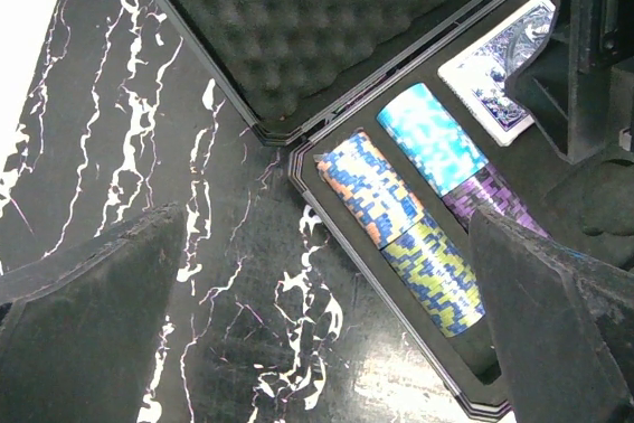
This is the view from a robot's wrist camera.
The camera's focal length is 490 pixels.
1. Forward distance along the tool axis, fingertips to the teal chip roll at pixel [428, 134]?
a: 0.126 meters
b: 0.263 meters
a
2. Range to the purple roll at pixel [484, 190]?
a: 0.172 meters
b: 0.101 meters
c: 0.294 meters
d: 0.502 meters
c
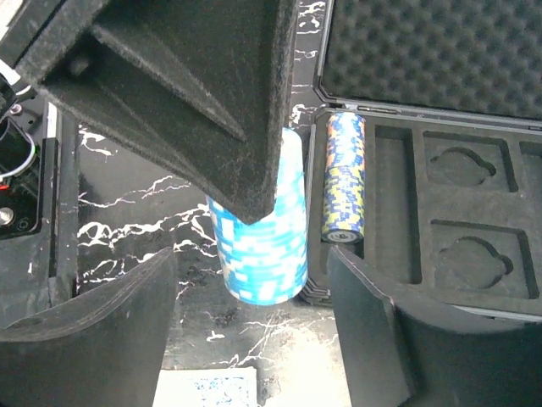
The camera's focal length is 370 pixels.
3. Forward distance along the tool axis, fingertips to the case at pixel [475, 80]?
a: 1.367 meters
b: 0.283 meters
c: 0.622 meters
b
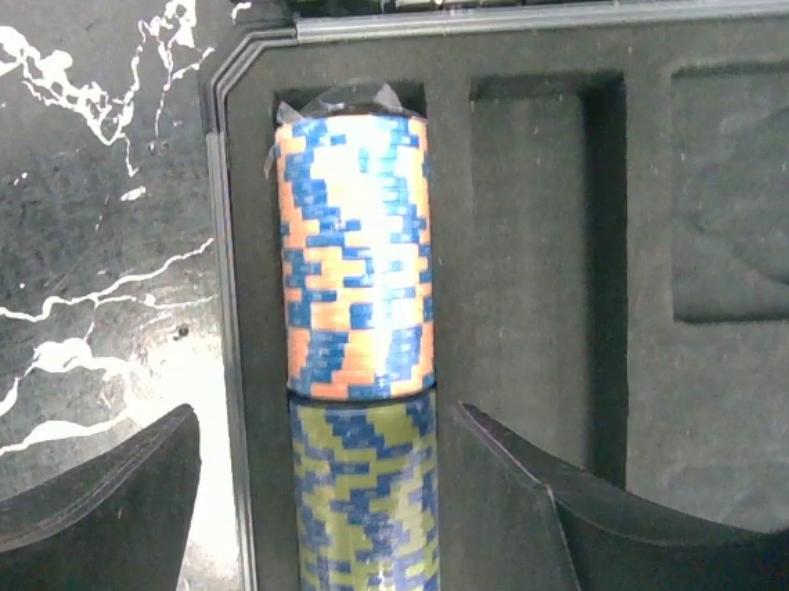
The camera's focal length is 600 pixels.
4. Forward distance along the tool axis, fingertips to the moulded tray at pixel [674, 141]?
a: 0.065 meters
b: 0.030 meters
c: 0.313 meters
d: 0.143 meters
a
